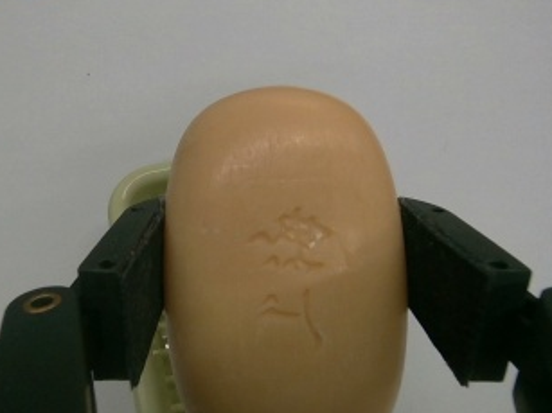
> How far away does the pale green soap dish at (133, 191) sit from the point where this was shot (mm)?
Maybe 158mm.
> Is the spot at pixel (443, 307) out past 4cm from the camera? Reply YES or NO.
YES
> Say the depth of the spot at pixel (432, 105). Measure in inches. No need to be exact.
It's about 9in away.
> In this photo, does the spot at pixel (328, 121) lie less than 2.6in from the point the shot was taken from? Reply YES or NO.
NO
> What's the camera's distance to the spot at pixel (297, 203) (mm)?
The spot at pixel (297, 203) sits about 80mm away.
